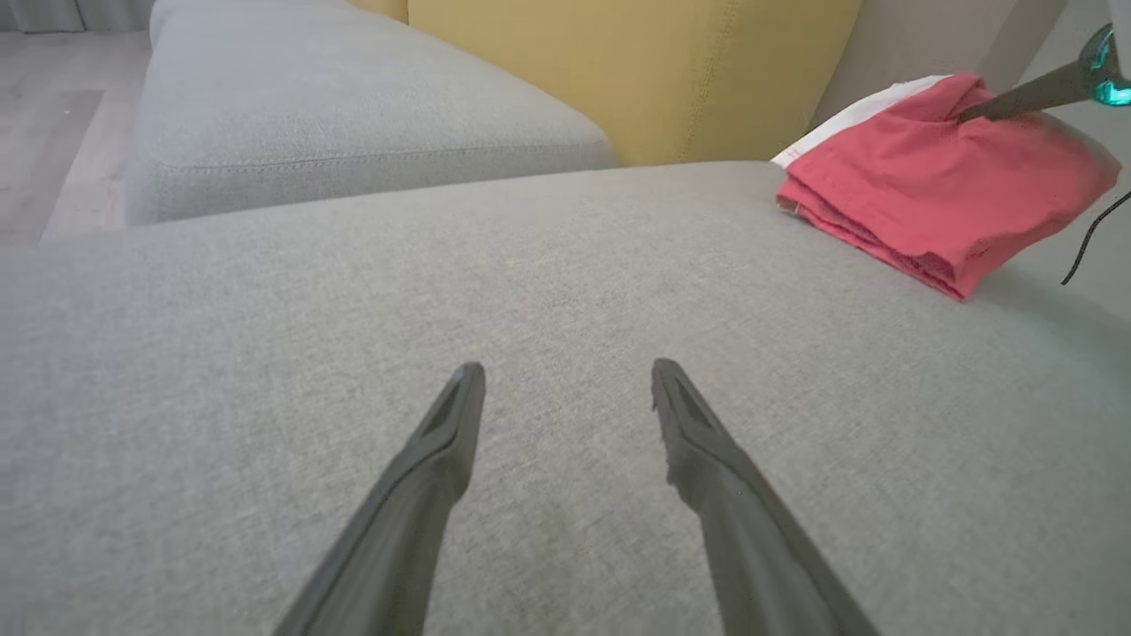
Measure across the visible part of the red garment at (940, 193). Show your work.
True span ~ 11.2 cm
Edge pixels: (900, 268), (982, 118)
Apparent span = sqrt((982 - 900)**2 + (268 - 118)**2) = 171 px
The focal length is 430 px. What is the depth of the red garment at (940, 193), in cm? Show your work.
Distance = focal length * true span / apparent span = 430 * 11.2 / 171 = 28.2 cm
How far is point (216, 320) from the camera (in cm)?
16.1
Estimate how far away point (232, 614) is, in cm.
9.1
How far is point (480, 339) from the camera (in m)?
0.17
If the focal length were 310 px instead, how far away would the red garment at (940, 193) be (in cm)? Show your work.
Distance = focal length * true span / apparent span = 310 * 11.2 / 171 = 20.3 cm
